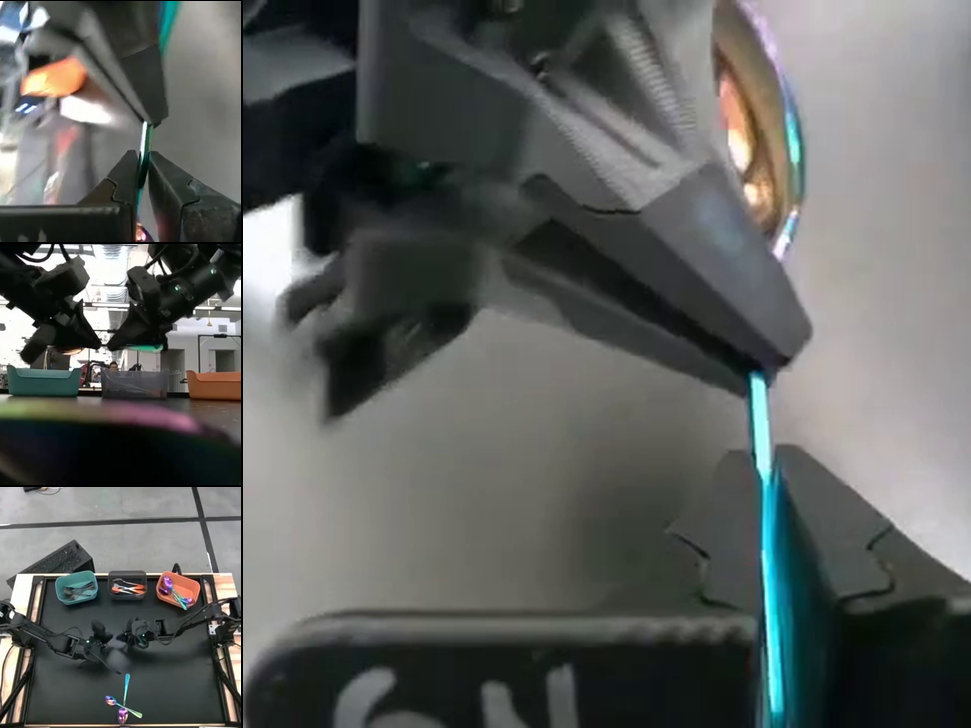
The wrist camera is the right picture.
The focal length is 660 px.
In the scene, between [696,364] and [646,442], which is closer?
[696,364]

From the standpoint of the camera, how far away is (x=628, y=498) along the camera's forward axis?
7.85 inches

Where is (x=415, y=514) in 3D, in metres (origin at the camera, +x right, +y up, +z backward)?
(-0.061, -0.049, -0.220)

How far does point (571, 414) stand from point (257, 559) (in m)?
0.114

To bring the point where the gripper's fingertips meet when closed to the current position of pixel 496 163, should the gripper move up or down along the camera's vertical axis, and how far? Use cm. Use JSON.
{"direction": "up", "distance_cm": 5.0}

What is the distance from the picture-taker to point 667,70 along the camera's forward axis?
0.353 feet

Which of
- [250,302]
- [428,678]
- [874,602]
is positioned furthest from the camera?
[250,302]

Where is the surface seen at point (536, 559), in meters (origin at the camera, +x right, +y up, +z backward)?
(-0.020, -0.058, -0.199)

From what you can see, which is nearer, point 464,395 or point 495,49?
point 495,49

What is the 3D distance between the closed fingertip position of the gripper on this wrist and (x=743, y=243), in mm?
40

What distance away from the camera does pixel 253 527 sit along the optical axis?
23.8 cm

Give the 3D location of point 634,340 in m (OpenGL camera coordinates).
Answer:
(0.005, 0.004, -0.121)

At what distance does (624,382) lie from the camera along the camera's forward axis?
221 millimetres

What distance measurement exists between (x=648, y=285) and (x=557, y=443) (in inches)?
4.56

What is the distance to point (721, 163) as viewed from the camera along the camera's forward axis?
111 mm

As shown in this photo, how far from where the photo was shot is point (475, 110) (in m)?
0.099

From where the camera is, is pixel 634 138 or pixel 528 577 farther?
pixel 528 577

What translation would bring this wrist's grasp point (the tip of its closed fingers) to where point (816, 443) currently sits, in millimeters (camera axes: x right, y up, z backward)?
(38, -4, -82)

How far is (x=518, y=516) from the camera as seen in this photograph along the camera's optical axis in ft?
0.682

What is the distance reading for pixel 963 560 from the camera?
0.160 meters

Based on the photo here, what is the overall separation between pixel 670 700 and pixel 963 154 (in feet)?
0.810

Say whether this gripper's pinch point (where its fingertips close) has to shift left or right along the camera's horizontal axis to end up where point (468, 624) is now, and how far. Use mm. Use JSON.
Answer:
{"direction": "left", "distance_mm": 32}

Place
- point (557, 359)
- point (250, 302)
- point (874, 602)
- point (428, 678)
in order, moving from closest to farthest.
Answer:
point (428, 678), point (874, 602), point (557, 359), point (250, 302)

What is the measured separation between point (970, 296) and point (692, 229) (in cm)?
13.5

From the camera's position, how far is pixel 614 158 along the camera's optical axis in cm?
10.4

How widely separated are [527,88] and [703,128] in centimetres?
3.0

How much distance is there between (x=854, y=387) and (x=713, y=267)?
106 millimetres
